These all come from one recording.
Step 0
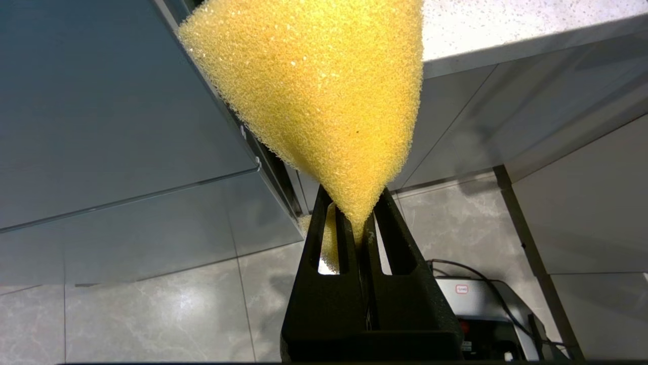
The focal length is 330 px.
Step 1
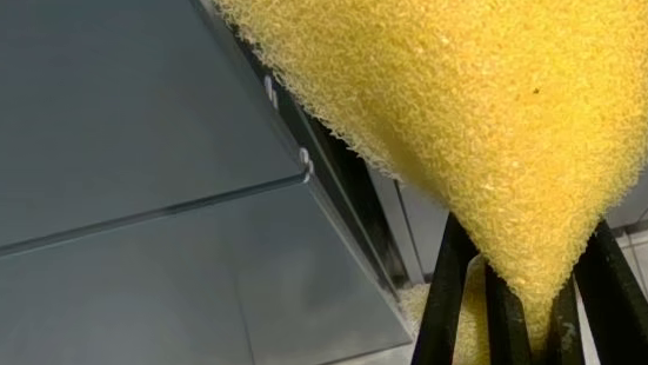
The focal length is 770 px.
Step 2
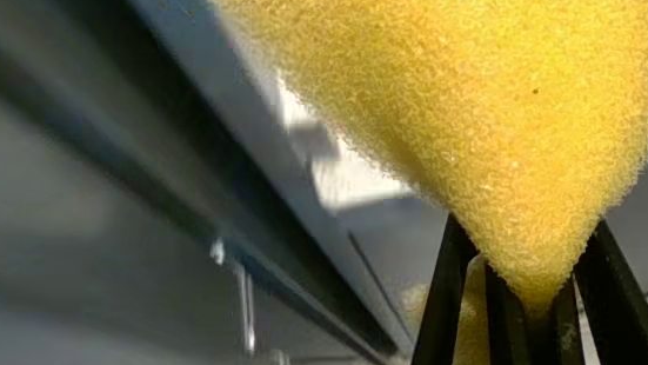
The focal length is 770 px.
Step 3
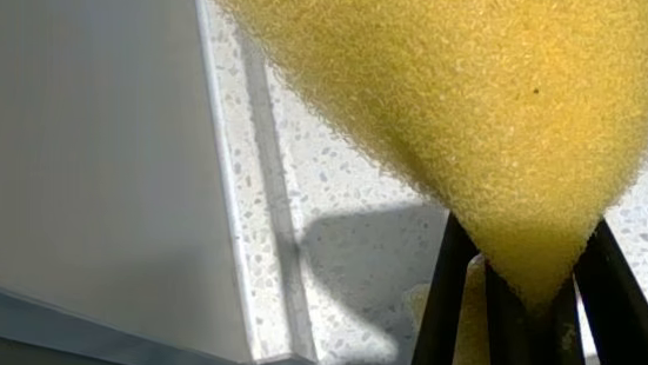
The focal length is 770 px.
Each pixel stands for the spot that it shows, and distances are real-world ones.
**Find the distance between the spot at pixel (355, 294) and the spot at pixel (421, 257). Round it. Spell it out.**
three centimetres

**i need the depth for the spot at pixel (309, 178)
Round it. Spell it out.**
thirty-four centimetres

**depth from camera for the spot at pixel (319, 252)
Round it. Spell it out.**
thirty-three centimetres

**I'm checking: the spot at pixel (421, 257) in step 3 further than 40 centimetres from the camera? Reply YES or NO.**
NO

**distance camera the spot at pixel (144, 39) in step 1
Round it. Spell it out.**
twenty-eight centimetres

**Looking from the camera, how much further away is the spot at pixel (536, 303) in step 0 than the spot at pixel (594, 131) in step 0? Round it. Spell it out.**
thirty-one centimetres

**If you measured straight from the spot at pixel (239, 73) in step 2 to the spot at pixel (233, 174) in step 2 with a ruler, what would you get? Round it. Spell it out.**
eight centimetres

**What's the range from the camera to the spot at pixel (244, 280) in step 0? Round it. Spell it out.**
one hundred nine centimetres

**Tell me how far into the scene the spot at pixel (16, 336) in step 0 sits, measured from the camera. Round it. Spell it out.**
one hundred four centimetres

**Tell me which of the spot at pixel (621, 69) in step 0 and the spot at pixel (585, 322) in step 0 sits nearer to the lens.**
the spot at pixel (621, 69) in step 0

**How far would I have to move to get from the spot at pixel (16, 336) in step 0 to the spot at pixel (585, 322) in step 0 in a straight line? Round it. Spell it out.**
one hundred seventy-three centimetres

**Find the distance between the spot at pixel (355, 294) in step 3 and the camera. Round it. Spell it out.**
thirty-two centimetres

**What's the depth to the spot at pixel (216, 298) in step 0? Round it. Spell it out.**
one hundred seven centimetres

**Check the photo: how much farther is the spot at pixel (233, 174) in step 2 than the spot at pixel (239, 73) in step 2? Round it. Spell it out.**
seven centimetres

